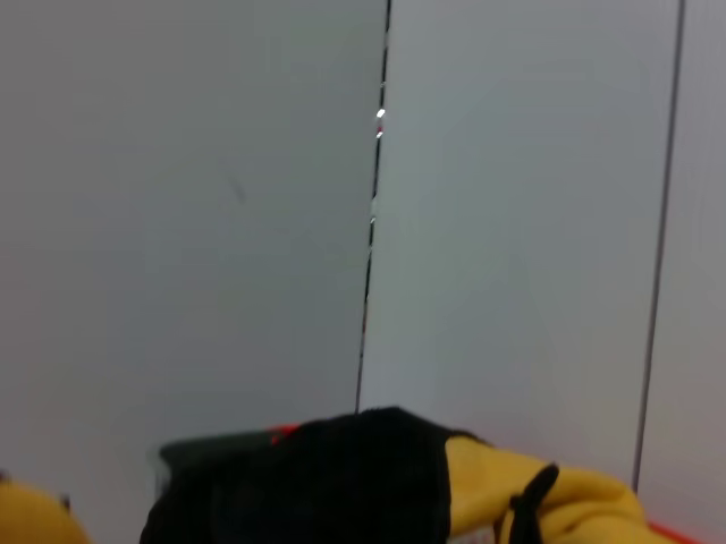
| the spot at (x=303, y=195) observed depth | 78.0 centimetres |
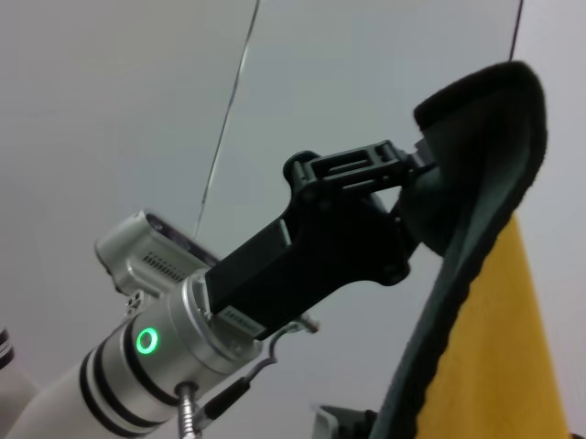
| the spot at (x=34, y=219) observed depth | 64.2 centimetres |
